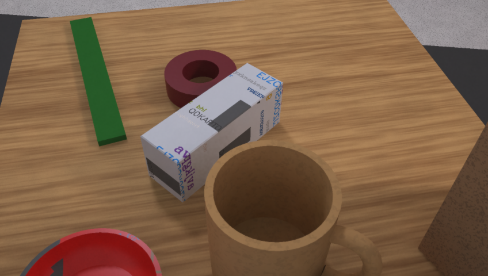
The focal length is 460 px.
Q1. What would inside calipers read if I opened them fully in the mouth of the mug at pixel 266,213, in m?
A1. 0.062 meters.

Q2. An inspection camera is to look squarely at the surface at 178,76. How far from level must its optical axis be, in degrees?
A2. 90°.

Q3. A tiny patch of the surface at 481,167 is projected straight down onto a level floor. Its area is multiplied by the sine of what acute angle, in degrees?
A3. 0°.

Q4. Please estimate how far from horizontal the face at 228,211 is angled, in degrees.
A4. 89°.

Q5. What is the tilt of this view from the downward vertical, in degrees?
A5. 44°.

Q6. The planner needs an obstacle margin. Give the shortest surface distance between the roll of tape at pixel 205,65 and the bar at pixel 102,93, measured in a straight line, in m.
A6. 0.044 meters.

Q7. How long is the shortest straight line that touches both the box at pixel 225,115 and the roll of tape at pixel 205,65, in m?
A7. 0.011 meters.

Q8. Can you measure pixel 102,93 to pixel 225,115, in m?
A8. 0.133 meters.

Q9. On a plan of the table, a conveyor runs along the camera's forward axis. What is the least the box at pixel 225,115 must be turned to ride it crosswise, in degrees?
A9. 48°.

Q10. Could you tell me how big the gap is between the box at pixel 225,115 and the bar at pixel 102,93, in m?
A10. 0.042 meters.

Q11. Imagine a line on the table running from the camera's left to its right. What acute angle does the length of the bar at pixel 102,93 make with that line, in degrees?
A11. 69°.

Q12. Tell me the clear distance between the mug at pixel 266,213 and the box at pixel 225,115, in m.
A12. 0.038 meters.

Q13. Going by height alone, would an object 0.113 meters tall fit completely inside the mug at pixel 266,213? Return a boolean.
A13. False

